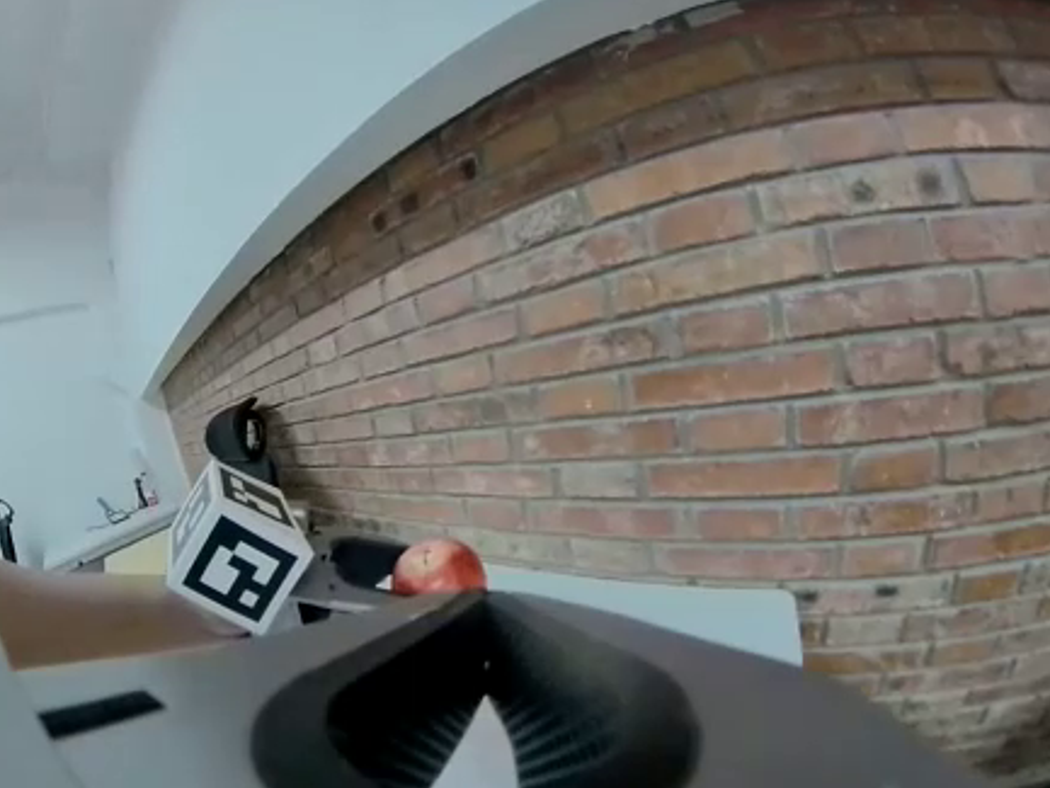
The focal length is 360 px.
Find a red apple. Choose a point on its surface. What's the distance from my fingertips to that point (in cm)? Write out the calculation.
Where the fingertips would meet: pixel (485, 588), depth: about 10.7 cm
Red apple: pixel (432, 563), depth: about 27.7 cm
Forward = object depth - fingertip depth = 27.7 - 10.7 = 17.0 cm
Right of the fingertips: about -5.3 cm
Down from the fingertips: about 6.5 cm
Straight-line distance = sqrt(forward^2 + right^2 + down^2) = sqrt(17.0^2 + (-5.3)^2 + 6.5^2) = 19.0 cm
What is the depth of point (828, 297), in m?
0.29
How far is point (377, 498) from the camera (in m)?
0.74
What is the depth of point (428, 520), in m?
0.67
